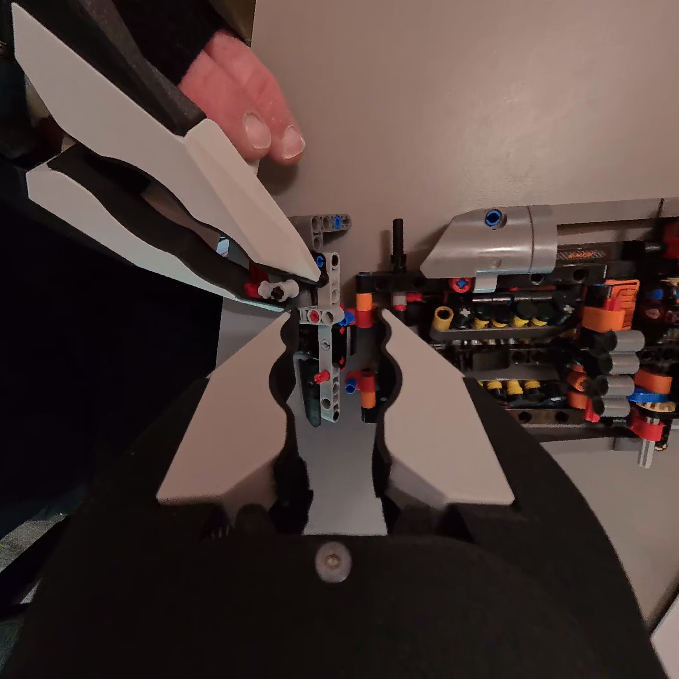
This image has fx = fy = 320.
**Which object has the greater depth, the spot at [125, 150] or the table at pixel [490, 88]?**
table at pixel [490, 88]

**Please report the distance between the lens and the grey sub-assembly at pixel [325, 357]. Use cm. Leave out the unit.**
15.3

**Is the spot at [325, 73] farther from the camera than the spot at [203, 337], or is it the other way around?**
spot at [203, 337]

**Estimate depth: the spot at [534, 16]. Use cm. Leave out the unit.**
13.2

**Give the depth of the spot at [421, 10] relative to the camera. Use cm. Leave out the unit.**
13.5

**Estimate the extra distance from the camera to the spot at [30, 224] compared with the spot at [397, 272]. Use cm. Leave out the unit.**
12.6

